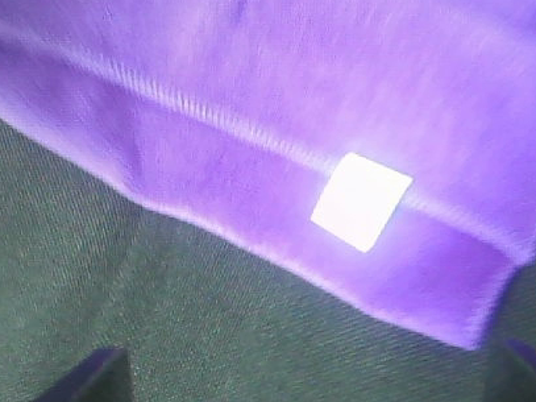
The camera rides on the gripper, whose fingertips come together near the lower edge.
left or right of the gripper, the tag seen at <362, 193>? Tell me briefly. Right, that's it.
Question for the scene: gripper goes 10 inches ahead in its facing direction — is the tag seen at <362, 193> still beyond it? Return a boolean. false
